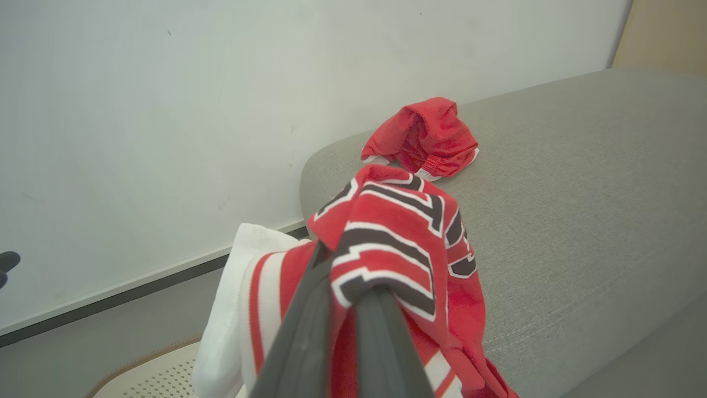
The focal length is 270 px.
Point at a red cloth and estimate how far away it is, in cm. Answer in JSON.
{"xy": [423, 137], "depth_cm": 38.3}
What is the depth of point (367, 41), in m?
0.654
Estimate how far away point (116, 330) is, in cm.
68.3
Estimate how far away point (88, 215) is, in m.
0.620
